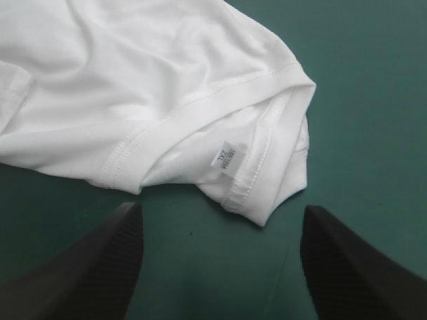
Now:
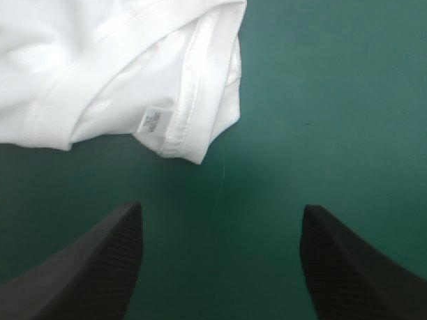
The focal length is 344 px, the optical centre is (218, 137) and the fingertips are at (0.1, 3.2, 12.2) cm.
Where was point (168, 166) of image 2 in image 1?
[229, 225]
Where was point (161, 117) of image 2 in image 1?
[234, 156]
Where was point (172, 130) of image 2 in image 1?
[242, 173]
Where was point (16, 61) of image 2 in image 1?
[114, 113]
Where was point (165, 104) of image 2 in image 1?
[238, 147]
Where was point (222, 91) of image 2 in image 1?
[291, 155]
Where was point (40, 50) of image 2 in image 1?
[135, 107]
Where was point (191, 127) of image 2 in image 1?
[260, 176]
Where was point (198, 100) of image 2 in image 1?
[269, 152]
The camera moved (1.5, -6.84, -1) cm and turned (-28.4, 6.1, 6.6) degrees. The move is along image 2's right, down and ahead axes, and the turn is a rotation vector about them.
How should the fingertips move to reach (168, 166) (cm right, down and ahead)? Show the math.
Same point in image 1: (229, 225)
Lens distortion: small
Corrected for the turn = (229, 225) rotated by (28.4, -6.1, -6.6) degrees = (192, 51)
Disparity in y = 51 - 166 = -115 px
Pixels from centre = 51 - 137 = -86 px
Depth = (focal length · move down - pixels from centre · move ahead) / disparity = (344 · (-6.84) - (-86) · (-1)) / (-115) = (-2352.96 - 86) / (-115) = -2438.96 / (-115) = 21.2 cm
Right of the camera = (x - centre x) · depth / focal length = (168 - 218) · 21.2 / 344 = -3.1 cm
Down from the camera = (y - centre y) · depth / focal length = (166 - 137) · 21.2 / 344 = 1.8 cm
Offset = (right, down, depth) - fingertips = (-3.1, 1.8, 21.2) - (0.1, 3.2, 12.2) = (-3.2, -1.4, 9.0) cm
If I closed now, would that point be between the fingertips? no
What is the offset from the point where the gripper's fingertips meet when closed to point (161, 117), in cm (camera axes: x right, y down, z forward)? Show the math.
Same point in image 1: (234, 156)
Lens distortion: small
Corrected for the turn = (234, 156) rotated by (28.4, -6.1, -6.6) degrees = (188, -25)
Disparity in y = -25 - 117 = -142 px
Pixels from centre = -25 - 137 = -162 px
Depth = (focal length · move down - pixels from centre · move ahead) / disparity = (344 · (-6.84) - (-162) · (-1)) / (-142) = (-2352.96 - 162) / (-142) = -2514.96 / (-142) = 17.7 cm
Right of the camera = (x - centre x) · depth / focal length = (161 - 218) · 17.7 / 344 = -2.9 cm
Down from the camera = (y - centre y) · depth / focal length = (117 - 137) · 17.7 / 344 = -1.0 cm
Offset = (right, down, depth) - fingertips = (-2.9, -1.0, 17.7) - (0.1, 3.2, 12.2) = (-3.0, -4.2, 5.5) cm
If I closed now, would that point be between the fingertips? no
